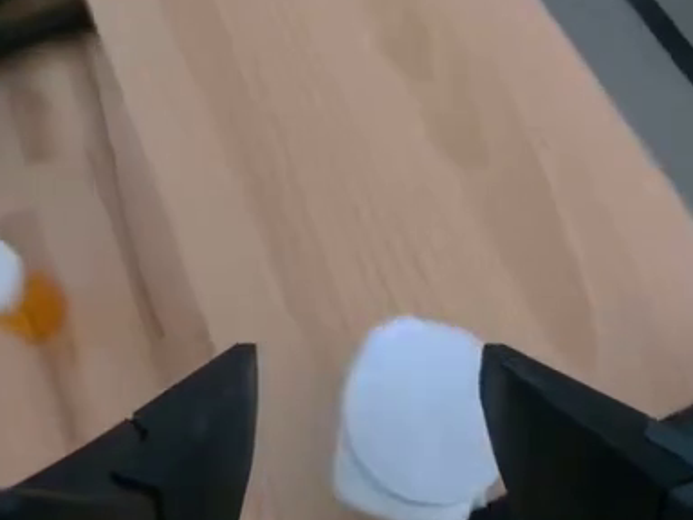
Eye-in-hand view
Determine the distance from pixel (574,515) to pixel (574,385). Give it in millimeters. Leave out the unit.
19

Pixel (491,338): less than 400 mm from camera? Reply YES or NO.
YES

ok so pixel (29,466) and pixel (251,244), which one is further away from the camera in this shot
pixel (29,466)

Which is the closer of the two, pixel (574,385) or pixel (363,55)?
pixel (574,385)

